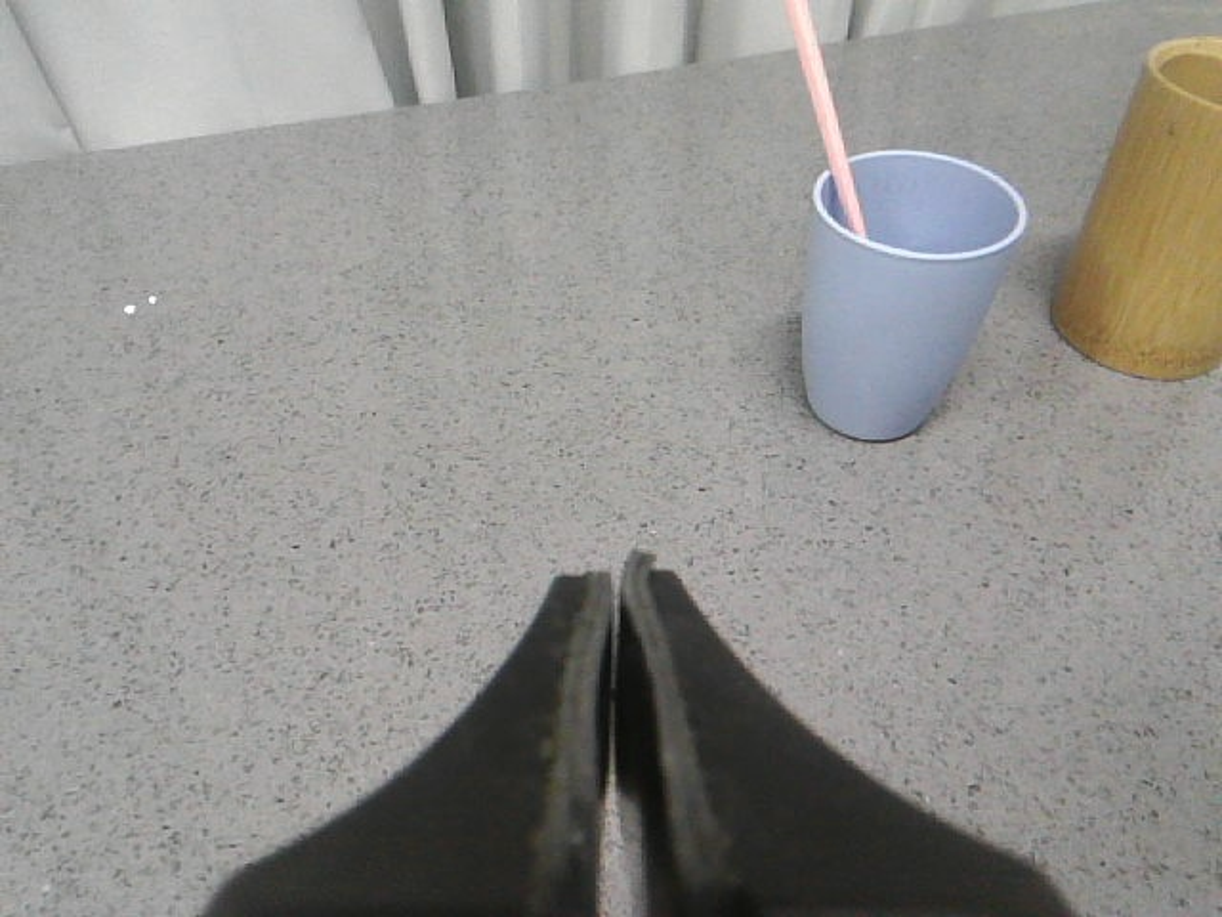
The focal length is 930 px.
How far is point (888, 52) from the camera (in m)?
0.710
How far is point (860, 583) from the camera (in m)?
0.356
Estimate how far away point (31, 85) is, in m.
0.561
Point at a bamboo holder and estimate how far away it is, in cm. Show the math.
Location: (1138, 300)
Endpoints: (1137, 86), (1137, 375)
Span in pixels = 375 - 86 = 289 px
Real span ~ 12.8 cm
Distance from the camera = focal length * real span / span in pixels = 930 * 12.8 / 289 = 41.2 cm
